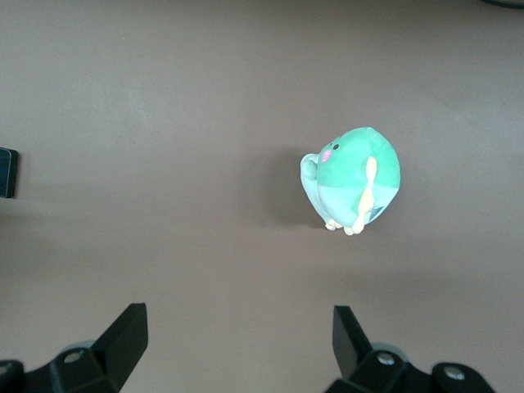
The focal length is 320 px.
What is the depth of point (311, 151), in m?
0.547
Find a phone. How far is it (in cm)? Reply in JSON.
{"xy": [8, 155], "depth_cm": 53.5}
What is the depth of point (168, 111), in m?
0.540
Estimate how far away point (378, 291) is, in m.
0.574
